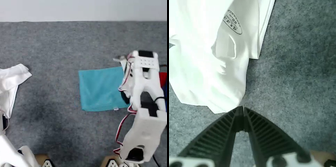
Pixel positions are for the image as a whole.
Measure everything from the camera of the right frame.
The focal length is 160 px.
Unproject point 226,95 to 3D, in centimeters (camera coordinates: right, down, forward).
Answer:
(-2.7, 1.3, 16.3)

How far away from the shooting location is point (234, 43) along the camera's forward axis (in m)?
0.153

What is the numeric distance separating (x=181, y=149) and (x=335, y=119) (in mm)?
219

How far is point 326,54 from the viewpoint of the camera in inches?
7.42

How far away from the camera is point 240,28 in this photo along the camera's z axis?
170mm

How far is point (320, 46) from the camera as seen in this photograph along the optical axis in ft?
0.617

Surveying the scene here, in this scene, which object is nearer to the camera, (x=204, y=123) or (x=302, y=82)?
(x=302, y=82)

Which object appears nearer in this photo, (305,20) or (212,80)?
(212,80)

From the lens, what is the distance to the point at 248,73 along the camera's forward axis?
0.203 meters

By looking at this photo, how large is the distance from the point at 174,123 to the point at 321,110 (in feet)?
0.674

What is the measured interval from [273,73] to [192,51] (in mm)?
98

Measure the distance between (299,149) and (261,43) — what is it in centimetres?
14.2

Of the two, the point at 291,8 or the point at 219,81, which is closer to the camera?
the point at 219,81

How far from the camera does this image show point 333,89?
0.194m

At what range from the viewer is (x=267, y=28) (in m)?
0.192

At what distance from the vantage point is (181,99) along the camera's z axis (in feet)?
0.614

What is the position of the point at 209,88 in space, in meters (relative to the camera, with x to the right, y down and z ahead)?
(-0.043, 0.005, 0.159)
